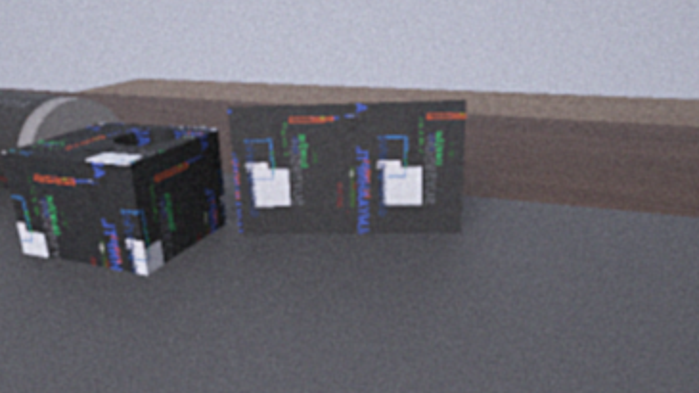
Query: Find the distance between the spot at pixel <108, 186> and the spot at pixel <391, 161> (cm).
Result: 14
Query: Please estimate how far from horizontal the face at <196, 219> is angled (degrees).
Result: 90
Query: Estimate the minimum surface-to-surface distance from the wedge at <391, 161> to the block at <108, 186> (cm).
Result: 1
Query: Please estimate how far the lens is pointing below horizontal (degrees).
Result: 19
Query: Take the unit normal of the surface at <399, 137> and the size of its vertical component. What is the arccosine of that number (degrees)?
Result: 90
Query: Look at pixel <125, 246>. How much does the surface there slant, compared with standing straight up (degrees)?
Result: 0
